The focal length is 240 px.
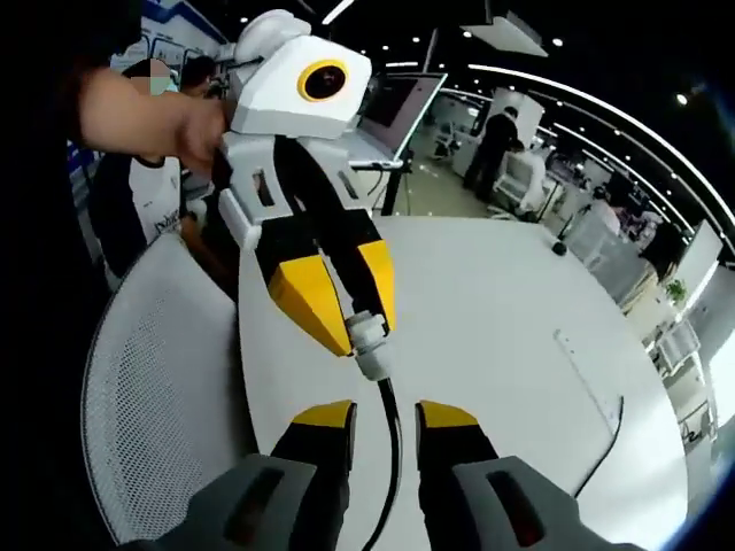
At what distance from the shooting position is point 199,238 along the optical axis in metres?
0.632

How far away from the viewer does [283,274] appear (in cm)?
9.3

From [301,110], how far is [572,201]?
5243 millimetres

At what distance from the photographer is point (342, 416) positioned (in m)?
0.086

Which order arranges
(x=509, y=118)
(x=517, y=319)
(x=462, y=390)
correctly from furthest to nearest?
(x=509, y=118)
(x=517, y=319)
(x=462, y=390)

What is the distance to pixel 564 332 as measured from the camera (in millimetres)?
444

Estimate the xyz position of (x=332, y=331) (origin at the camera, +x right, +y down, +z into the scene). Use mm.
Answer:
(-19, 19, 100)

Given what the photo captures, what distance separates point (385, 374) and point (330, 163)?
0.125m

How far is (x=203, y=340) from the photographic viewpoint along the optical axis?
0.244 metres

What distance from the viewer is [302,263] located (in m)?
0.099

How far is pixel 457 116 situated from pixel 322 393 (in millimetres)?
5542

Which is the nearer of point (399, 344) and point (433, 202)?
point (399, 344)

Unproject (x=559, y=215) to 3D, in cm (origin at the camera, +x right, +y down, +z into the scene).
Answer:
(358.2, -137.8, 366.4)

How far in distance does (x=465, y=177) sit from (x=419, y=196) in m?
1.288

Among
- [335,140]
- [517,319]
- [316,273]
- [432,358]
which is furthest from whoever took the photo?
[517,319]

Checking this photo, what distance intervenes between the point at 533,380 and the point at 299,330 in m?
0.395

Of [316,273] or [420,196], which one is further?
[420,196]

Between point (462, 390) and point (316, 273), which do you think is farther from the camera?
point (462, 390)

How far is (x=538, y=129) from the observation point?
3492 millimetres

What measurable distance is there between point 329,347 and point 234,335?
0.918ft

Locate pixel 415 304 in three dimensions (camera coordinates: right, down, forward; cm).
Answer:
(6.4, 3.3, 40.9)

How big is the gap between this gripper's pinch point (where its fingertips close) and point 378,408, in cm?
17.1

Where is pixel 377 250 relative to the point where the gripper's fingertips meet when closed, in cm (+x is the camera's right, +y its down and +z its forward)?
(-0.4, -8.0, 0.3)

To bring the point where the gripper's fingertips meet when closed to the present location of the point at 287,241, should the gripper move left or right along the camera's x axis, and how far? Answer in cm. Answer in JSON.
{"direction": "left", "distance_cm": 4.3}

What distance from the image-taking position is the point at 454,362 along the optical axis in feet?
1.122

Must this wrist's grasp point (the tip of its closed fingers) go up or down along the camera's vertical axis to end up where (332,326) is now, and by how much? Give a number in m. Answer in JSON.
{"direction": "up", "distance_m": 0.044}

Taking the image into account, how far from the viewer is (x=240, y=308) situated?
0.328 meters
